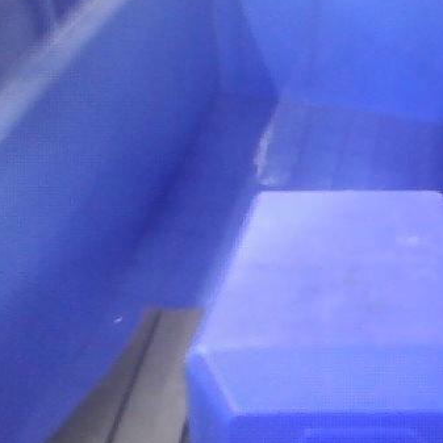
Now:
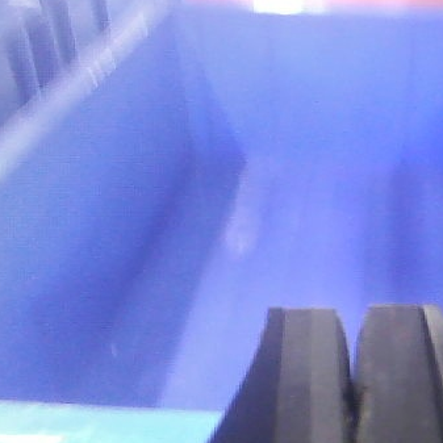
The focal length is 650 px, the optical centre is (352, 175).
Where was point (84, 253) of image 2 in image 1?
[90, 217]
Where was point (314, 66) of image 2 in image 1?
[366, 1]
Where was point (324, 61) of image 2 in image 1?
out of view
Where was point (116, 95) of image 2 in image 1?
[135, 29]
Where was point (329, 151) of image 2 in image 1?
[371, 98]
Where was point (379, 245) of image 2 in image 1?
hidden
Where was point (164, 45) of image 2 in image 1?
out of view
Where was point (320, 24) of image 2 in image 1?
out of view
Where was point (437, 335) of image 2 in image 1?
on the gripper
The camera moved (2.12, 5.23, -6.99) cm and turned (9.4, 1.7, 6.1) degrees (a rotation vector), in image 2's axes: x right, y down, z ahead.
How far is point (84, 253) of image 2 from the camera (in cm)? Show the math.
In image 1: (90, 217)
Lens distortion: small
Corrected for the turn = (90, 217) rotated by (-9.4, -1.7, -6.1) degrees = (72, 357)
Disparity in y = 357 − 253 = 104 px
Pixels from centre = 357 − 175 = 182 px
Depth = (focal length × move down − pixels from centre × move ahead) ÷ disparity = (650 × 5.23 − 182 × (-6.99)) ÷ 104 = (3399.5 − (-1272.18)) ÷ 104 = 4671.68 ÷ 104 = 44.9 cm
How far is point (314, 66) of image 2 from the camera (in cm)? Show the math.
In image 1: (366, 1)
Lens distortion: small
Corrected for the turn = (366, 1) rotated by (-9.4, -1.7, -6.1) degrees = (334, 112)
Disparity in y = 112 − 66 = 46 px
Pixels from centre = 112 − 175 = -63 px
Depth = (focal length × move down − pixels from centre × move ahead) ÷ disparity = (650 × 5.23 − (-63) × (-6.99)) ÷ 46 = (3399.5 − 440.37) ÷ 46 = 2959.13 ÷ 46 = 64.3 cm
